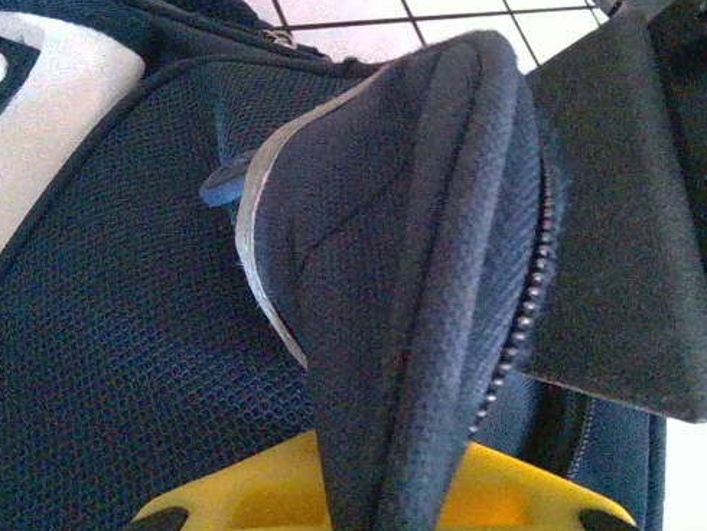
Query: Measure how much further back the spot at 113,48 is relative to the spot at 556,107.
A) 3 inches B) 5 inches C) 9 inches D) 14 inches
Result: B)
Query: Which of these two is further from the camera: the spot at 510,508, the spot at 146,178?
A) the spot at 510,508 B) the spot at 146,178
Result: B)
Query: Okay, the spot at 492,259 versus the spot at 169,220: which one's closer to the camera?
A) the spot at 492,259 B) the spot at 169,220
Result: A)
